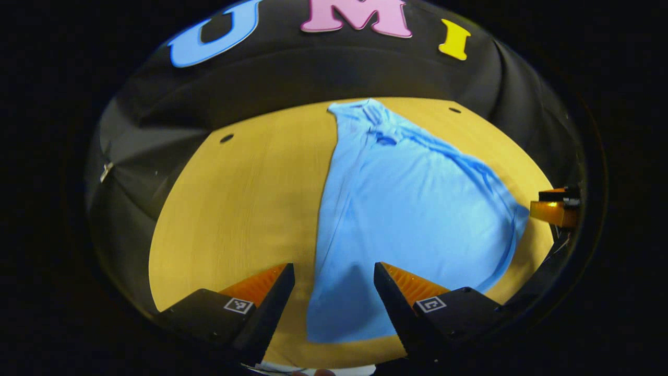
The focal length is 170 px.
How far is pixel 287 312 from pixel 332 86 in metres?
0.625

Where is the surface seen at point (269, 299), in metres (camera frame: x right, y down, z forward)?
(-0.039, 0.075, 0.077)

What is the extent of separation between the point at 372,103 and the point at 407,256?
0.481 m

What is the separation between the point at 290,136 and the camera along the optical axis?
372 mm

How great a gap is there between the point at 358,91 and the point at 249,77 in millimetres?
360

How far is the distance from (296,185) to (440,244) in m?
0.233

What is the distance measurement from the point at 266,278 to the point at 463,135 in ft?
1.761

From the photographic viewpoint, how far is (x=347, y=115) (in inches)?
16.25

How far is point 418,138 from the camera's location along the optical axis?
313 mm

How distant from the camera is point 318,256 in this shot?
0.183 m

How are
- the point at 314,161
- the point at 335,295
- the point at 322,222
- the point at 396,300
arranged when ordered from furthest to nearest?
the point at 314,161
the point at 322,222
the point at 335,295
the point at 396,300

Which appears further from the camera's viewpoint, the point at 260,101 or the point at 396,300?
the point at 260,101

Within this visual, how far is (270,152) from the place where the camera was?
0.339 metres

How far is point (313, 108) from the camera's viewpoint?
47.0cm

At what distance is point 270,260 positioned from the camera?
18.1 centimetres

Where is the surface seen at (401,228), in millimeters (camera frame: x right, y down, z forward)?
(87, 54, 197)

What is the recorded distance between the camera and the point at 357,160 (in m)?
0.281

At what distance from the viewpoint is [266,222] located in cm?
22.0

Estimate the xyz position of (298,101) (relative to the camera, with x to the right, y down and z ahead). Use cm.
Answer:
(-11.4, -34.0, 47.3)

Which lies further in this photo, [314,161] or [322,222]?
[314,161]

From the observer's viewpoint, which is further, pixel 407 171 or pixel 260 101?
pixel 260 101

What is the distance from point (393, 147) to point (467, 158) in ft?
0.537

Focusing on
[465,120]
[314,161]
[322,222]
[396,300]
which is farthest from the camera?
[465,120]
